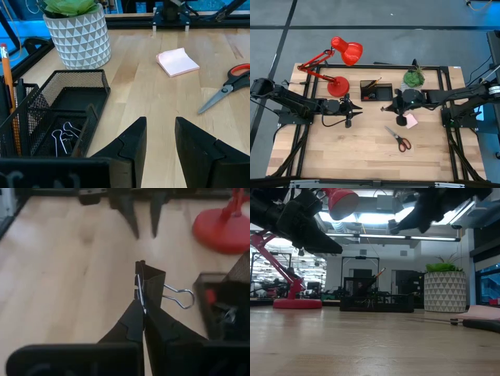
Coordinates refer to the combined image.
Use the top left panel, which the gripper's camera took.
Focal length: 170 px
Q1. Side of the orange pencil at (6,78) with respect to the end effector: left or right?
A1. Left.

Q2. camera to the orange pencil at (6,78) distance pls
Answer in cm.
A2. About 20.9 cm.

